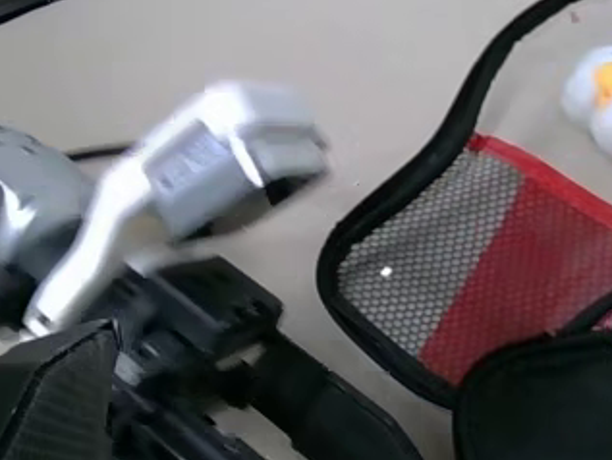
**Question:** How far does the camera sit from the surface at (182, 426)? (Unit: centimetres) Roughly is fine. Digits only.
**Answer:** 19

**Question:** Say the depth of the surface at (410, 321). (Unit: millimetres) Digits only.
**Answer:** 326

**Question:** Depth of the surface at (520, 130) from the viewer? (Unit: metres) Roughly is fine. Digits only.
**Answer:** 0.41

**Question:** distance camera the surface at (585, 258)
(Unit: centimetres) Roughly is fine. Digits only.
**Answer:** 32

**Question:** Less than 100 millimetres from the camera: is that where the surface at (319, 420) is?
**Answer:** nope

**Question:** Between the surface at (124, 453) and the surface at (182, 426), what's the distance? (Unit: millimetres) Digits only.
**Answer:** 17

